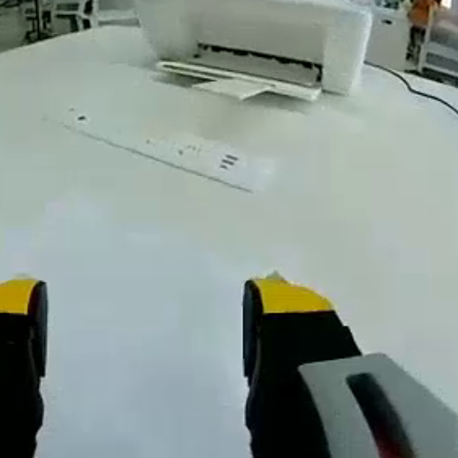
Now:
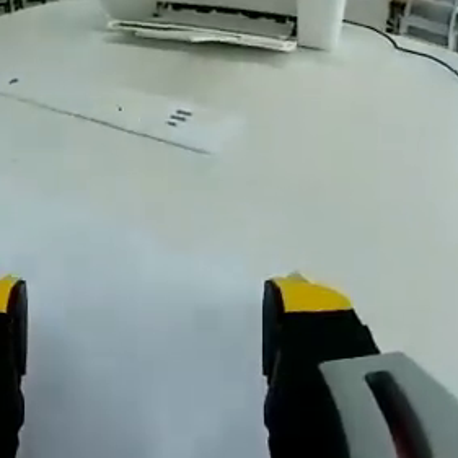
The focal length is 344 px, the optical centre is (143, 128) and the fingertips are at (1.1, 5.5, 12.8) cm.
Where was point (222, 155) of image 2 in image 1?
[261, 193]
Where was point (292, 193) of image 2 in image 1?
[314, 225]
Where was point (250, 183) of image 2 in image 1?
[282, 216]
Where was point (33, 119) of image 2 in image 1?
[87, 153]
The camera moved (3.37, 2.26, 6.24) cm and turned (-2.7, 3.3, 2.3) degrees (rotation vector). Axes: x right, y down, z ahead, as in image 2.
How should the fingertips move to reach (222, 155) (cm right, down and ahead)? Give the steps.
Match in image 1: (261, 193)
Lens distortion: too large to triangulate
Estimated depth ≈ 22.2 cm
Right of the camera = (x - centre x) · depth / focal length = (222 - 143) · 22.2 / 344 = 5.1 cm
Down from the camera = (y - centre y) · depth / focal length = (155 - 128) · 22.2 / 344 = 1.7 cm
From the fingertips = (right, down, depth) - fingertips = (5.1, 1.7, 22.2) - (1.1, 5.5, 12.8) = (4.0, -3.8, 9.4) cm
If I closed now, would that point be between the fingertips? no
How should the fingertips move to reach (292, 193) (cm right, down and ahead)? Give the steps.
Match in image 1: (314, 225)
Lens distortion: too large to triangulate
Estimated depth ≈ 18.4 cm
Right of the camera ≈ 8.7 cm
Down from the camera ≈ 3.8 cm
From the fingertips = (right, down, depth) - fingertips = (8.7, 3.8, 18.4) - (1.1, 5.5, 12.8) = (7.6, -1.7, 5.6) cm
If I closed now, would that point be between the fingertips? no
